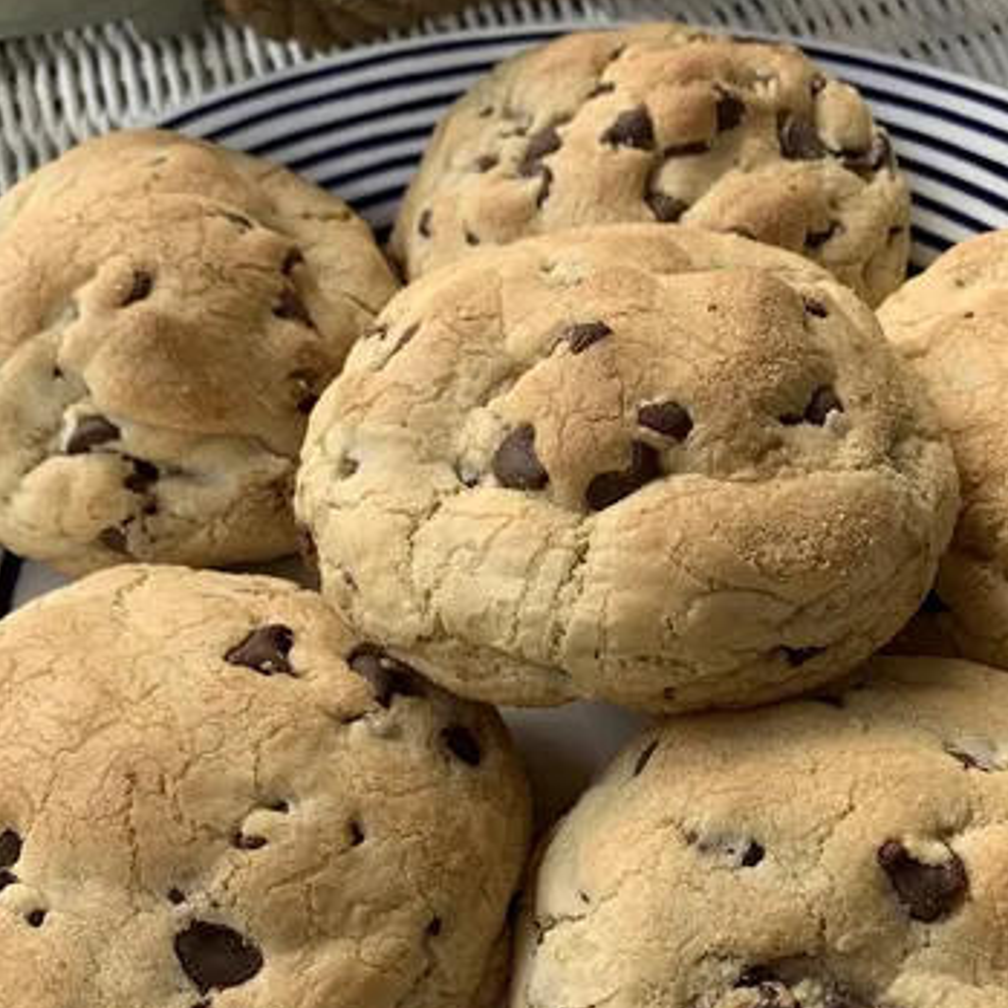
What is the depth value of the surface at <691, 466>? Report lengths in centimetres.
Approximately 36.3 cm
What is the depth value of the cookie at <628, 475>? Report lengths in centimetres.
Approximately 36.1 cm
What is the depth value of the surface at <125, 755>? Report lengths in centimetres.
Approximately 36.5 cm
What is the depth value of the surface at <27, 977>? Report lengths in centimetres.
Approximately 35.9 cm
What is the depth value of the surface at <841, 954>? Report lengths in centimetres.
Approximately 35.6 cm
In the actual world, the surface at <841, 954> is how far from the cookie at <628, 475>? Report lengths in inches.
Approximately 2.9 in
